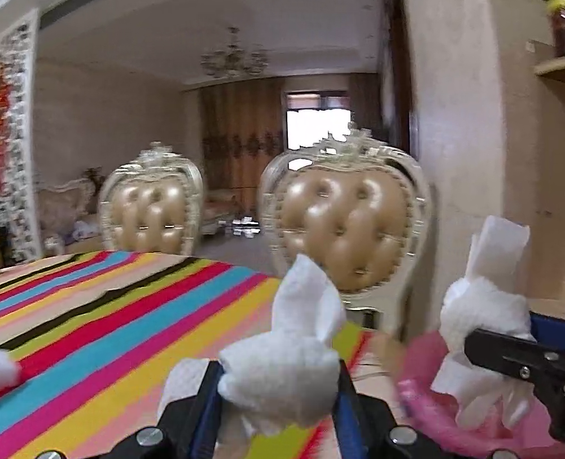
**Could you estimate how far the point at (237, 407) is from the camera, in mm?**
around 95 mm

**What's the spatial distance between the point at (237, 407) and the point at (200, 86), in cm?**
around 628.6 cm

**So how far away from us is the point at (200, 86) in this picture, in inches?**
around 222.3 in

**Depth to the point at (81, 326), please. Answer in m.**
around 0.459 m

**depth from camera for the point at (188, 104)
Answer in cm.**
around 570.5 cm

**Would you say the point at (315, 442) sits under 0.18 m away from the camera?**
no

